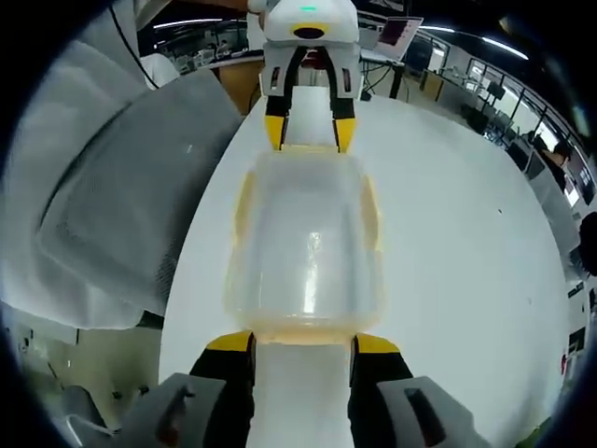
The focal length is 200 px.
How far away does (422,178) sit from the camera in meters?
0.288

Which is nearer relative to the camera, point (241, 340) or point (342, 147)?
point (241, 340)

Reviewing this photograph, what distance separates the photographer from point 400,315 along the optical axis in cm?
18.0

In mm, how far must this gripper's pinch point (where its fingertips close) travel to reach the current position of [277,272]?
80

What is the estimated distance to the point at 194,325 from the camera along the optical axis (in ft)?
0.562

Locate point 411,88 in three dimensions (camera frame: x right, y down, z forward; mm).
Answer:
(2834, -3808, 3230)

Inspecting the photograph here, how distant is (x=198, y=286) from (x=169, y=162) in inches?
7.30

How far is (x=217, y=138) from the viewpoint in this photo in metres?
0.318

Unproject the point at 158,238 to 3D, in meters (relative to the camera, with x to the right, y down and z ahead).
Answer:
(-0.180, -0.001, 0.204)

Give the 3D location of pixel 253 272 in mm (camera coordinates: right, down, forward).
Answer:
(-48, 34, 197)

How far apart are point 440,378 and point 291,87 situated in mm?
361

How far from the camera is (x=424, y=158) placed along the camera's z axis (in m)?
0.323

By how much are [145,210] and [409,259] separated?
33.2 cm

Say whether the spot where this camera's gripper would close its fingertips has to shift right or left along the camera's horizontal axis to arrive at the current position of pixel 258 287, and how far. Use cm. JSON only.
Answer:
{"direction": "left", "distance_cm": 5.2}

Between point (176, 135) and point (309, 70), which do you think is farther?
point (309, 70)

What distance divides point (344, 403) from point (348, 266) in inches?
5.72

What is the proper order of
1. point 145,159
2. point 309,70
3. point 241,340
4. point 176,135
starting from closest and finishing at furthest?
point 241,340 → point 145,159 → point 176,135 → point 309,70

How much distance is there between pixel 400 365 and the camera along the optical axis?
67mm

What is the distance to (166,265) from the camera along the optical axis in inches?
8.09

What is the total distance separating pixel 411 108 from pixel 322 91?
1.030ft

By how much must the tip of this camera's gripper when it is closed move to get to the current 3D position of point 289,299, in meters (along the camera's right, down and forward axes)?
(-0.021, 0.003, 0.056)

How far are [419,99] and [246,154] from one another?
4.552m

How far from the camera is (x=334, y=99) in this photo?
0.514ft

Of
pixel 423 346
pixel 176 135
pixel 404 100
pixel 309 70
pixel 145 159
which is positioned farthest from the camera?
pixel 404 100

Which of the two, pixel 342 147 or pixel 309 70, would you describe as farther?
pixel 309 70

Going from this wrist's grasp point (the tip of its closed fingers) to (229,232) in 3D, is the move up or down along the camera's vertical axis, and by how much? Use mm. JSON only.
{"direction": "up", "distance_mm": 63}

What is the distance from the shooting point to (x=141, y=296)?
6.33 inches
